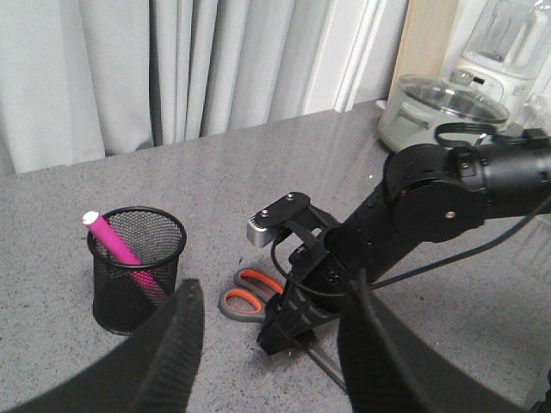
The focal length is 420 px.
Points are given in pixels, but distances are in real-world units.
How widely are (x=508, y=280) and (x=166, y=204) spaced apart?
52.0 centimetres

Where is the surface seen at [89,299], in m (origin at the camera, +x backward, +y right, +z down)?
(-0.445, -0.194, 0.115)

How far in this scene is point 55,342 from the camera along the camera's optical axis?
39.8cm

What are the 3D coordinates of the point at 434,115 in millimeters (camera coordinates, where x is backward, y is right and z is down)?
(-820, 304, -142)

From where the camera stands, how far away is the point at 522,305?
1.973ft

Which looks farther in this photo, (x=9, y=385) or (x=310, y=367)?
(x=310, y=367)

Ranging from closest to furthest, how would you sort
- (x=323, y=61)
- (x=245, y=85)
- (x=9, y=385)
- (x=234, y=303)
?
(x=9, y=385) → (x=234, y=303) → (x=245, y=85) → (x=323, y=61)

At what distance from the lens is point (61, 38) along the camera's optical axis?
0.52 m

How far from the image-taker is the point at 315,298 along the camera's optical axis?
37.5cm

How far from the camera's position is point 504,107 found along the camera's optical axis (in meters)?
0.88

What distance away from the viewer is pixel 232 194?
67.3 cm

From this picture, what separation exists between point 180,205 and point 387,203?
0.37m

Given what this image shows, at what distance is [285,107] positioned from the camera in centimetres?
96.9

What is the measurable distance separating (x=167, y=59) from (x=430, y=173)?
0.51m

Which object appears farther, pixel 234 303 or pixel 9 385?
pixel 234 303

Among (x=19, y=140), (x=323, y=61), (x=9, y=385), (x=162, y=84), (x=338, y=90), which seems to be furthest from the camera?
(x=338, y=90)

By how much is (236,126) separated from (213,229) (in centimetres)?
36.5

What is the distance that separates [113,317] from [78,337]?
3.6 cm

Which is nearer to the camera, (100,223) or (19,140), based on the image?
(100,223)

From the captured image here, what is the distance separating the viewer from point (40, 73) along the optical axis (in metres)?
0.54

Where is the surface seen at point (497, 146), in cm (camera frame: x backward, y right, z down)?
(-30.9, 16.0, -3.1)

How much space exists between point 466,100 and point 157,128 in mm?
635

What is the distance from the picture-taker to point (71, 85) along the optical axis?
56.7cm
